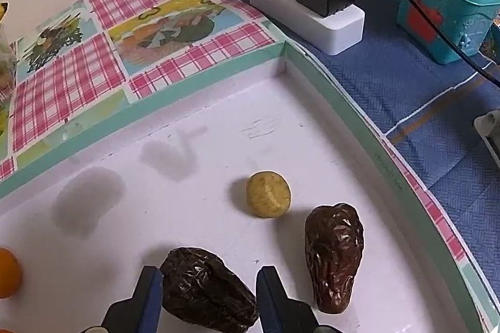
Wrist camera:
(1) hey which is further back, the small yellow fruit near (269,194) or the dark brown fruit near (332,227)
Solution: the small yellow fruit
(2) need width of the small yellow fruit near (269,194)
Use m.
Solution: 0.024 meters
